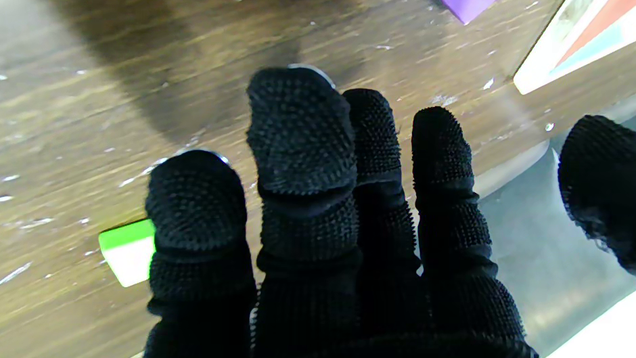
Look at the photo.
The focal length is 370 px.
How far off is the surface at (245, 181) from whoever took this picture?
173 millimeters

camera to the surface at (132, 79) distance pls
93 millimeters

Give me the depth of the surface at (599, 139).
69 millimeters

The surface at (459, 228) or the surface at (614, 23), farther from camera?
The surface at (614, 23)

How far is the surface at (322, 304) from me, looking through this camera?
73 millimeters

